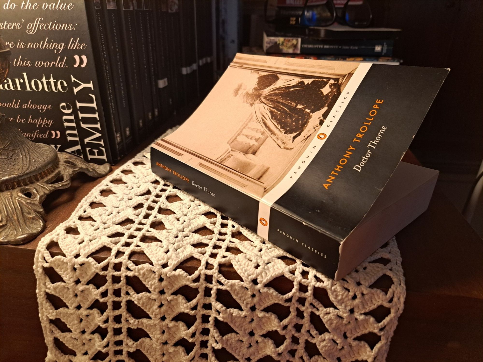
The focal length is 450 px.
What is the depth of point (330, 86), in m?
0.361
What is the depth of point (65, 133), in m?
0.449
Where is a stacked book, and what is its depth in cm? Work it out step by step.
Position in the image: (333, 43)
Edge pixels: (263, 40), (393, 45)
Size in pixels = √((393 - 263)² + (45 - 40)²) = 130 px
Actual size ≈ 17.5 cm
Distance from the camera = focal length · actual size / size in pixels = 450 · 17.5 / 130 = 60.6 cm
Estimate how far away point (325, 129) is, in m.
0.339
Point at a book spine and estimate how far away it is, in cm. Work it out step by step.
Position in the image: (247, 212)
Edge pixels: (150, 156), (337, 262)
Size in pixels = √((337 - 150)² + (262 - 156)²) = 215 px
Actual size ≈ 16.2 cm
Distance from the camera = focal length · actual size / size in pixels = 450 · 16.2 / 215 = 33.9 cm
